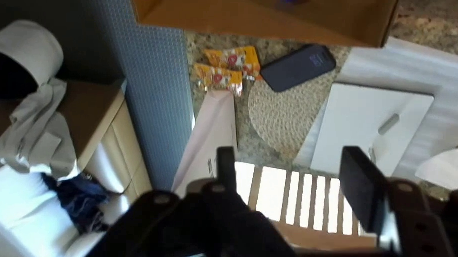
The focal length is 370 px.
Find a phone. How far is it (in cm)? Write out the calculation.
Position in the image: (309, 62)
Edge pixels: (265, 81), (330, 53)
Span in the image = sqrt((330 - 265)**2 + (81 - 53)**2) = 71 px
True span ~ 14.8 cm
Depth = focal length * true span / span in the image = 370 * 14.8 / 71 = 77.1 cm
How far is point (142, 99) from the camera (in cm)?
243.0
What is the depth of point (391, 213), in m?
0.111
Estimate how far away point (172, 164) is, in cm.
293.1
